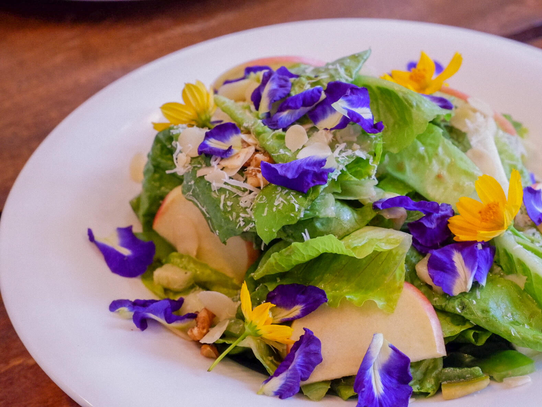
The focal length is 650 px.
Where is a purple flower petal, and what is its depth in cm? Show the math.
Pixel: (151, 310)
Edge pixels: (109, 308), (196, 314)
Size in the image = √((196 - 109)² + (314 - 308)²) = 87 px
True size ≈ 3.8 cm
Distance = focal length × true size / size in the image = 650 × 3.8 / 87 = 28.4 cm
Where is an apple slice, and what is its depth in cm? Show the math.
Pixel: (368, 321)
Edge pixels: (288, 347), (438, 321)
Size in the image = √((438 - 288)² + (347 - 321)²) = 152 px
True size ≈ 6.2 cm
Distance = focal length × true size / size in the image = 650 × 6.2 / 152 = 26.5 cm
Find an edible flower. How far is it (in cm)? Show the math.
Pixel: (257, 325)
Edge pixels: (207, 369), (274, 306)
Size in the image = √((274 - 207)² + (369 - 306)²) = 92 px
True size ≈ 3.7 cm
Distance = focal length × true size / size in the image = 650 × 3.7 / 92 = 26.1 cm
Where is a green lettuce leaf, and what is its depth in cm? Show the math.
Pixel: (333, 246)
Edge pixels: (252, 274), (410, 235)
Size in the image = √((410 - 252)² + (274 - 235)²) = 163 px
True size ≈ 6.7 cm
Distance = focal length × true size / size in the image = 650 × 6.7 / 163 = 26.7 cm
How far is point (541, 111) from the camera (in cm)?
37.6
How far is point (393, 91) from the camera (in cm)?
29.9
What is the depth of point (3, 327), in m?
0.300
